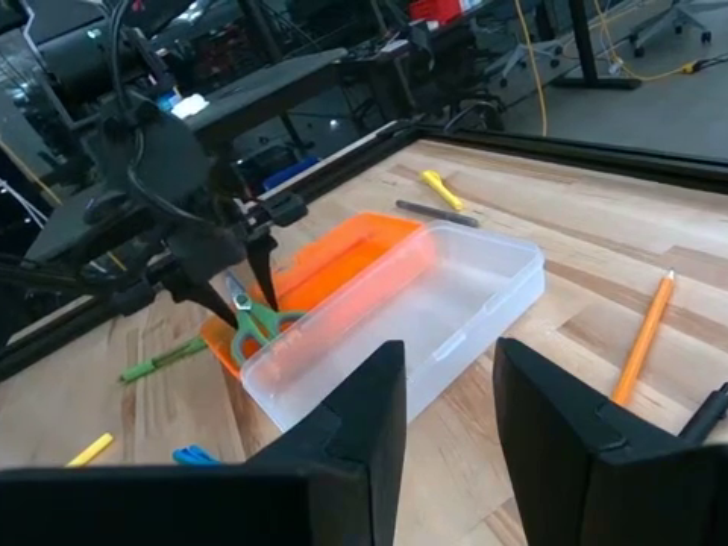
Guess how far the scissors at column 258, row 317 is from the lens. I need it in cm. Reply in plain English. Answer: In camera coordinates, the scissors at column 258, row 317 has a depth of 45 centimetres.
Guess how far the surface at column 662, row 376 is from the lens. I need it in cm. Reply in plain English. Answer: In camera coordinates, the surface at column 662, row 376 has a depth of 26 centimetres.
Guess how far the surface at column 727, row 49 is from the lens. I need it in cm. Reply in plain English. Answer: In camera coordinates, the surface at column 727, row 49 has a depth of 283 centimetres.
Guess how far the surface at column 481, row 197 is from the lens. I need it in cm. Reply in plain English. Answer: In camera coordinates, the surface at column 481, row 197 has a depth of 54 centimetres.
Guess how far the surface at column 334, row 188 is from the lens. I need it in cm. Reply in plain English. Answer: In camera coordinates, the surface at column 334, row 188 has a depth of 78 centimetres.
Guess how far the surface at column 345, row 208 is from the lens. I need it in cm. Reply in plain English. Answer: In camera coordinates, the surface at column 345, row 208 has a depth of 69 centimetres.
